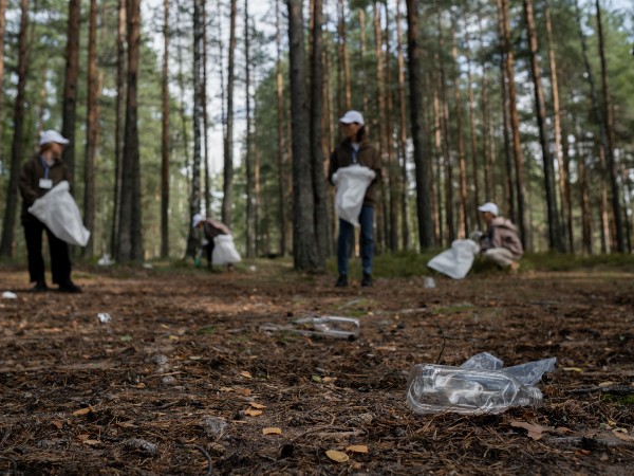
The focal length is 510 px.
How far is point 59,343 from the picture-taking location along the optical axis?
3331 millimetres

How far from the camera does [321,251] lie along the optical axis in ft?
37.3

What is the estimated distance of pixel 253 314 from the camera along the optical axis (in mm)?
4718

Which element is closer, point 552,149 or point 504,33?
point 504,33

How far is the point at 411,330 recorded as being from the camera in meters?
3.84

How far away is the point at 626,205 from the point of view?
35754mm

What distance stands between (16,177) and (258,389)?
20490mm

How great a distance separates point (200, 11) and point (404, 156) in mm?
10853

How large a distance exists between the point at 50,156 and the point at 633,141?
28.4m

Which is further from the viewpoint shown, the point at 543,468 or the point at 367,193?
the point at 367,193

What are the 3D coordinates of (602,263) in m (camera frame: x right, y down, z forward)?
(7.18, 0.65, 12.80)

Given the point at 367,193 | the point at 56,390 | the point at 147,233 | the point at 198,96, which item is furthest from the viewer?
the point at 147,233

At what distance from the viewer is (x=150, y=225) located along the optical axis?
4196 centimetres

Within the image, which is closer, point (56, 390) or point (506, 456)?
point (506, 456)

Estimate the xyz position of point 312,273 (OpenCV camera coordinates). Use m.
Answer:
(-0.09, 0.69, 9.87)

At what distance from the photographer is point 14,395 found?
208 cm

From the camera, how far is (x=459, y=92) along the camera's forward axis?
2895cm

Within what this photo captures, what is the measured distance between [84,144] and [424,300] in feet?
104

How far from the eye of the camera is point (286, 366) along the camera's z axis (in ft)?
8.74

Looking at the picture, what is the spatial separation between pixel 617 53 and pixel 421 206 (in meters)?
22.8

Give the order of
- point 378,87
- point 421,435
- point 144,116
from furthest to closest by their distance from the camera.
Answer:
point 144,116, point 378,87, point 421,435

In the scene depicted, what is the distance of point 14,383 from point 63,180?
4956mm

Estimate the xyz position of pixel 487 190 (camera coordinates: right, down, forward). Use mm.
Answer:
(10081, -2779, 30059)
